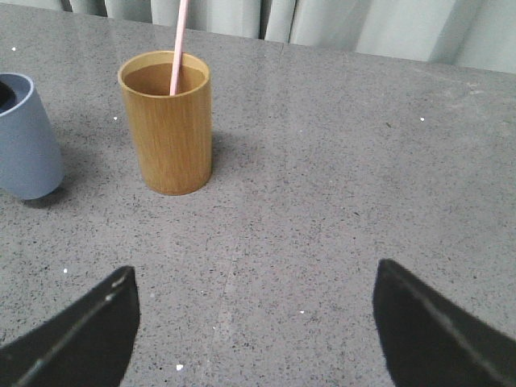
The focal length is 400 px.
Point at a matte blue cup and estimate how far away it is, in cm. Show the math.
Position in the image: (31, 164)
Endpoints: (31, 80), (31, 198)
Apparent size = 198 - 80 = 118 px
Actual size ≈ 10.7 cm
Depth = focal length * actual size / apparent size = 400 * 10.7 / 118 = 36.3 cm
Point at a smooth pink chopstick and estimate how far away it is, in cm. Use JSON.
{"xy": [180, 19], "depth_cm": 36.9}
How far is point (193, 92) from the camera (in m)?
0.347
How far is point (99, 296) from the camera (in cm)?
9.3
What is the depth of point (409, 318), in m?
0.093
